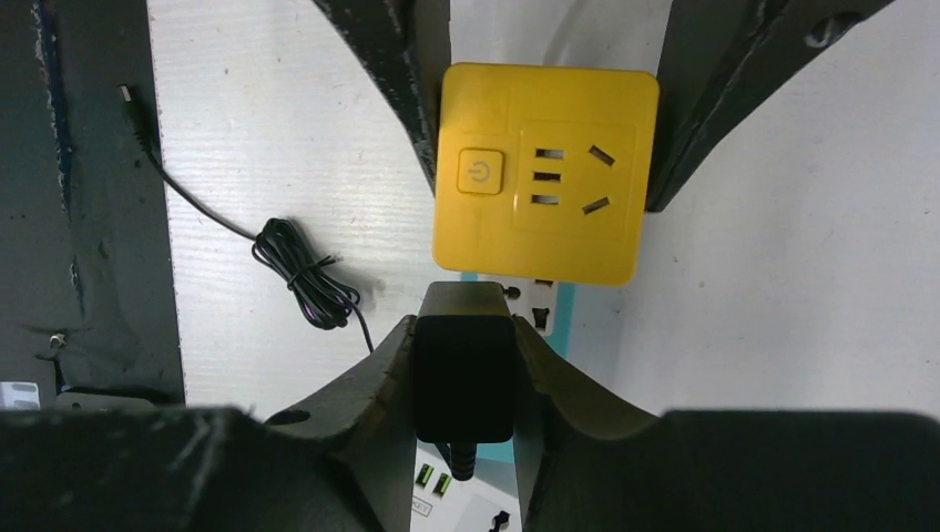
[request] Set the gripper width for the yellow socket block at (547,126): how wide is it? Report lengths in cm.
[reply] 5.4 cm
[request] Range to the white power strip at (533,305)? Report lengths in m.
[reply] 0.192 m or so.
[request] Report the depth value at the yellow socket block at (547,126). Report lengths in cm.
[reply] Its depth is about 12.2 cm.
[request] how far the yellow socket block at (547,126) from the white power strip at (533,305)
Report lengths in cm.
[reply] About 8.6 cm.
